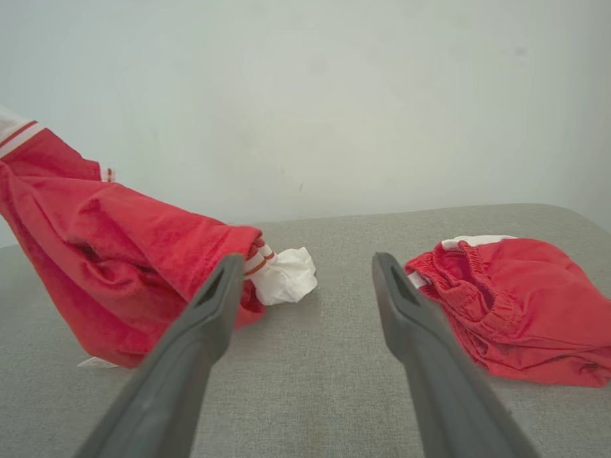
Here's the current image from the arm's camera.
Between the garment near column 113, row 256 and the spot at column 21, row 270, the more distant from the lens is the spot at column 21, row 270.
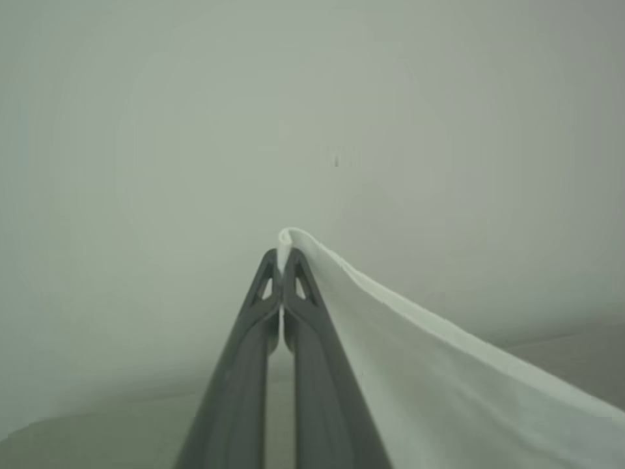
Between the spot at column 349, row 58 and the spot at column 424, row 236, the more distant from the lens is the spot at column 424, row 236.
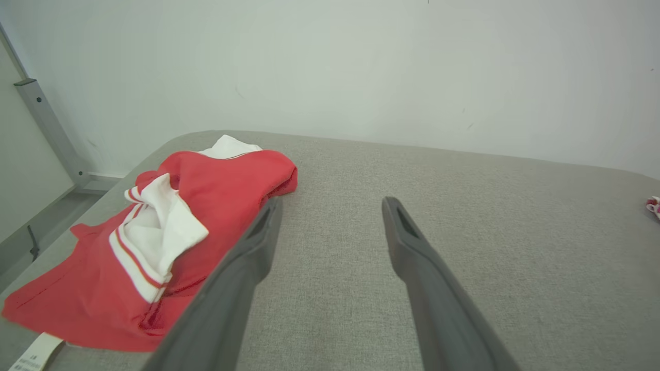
Between the red garment near column 227, row 190 and the metal post near column 46, row 123, the more distant from the lens is the metal post.
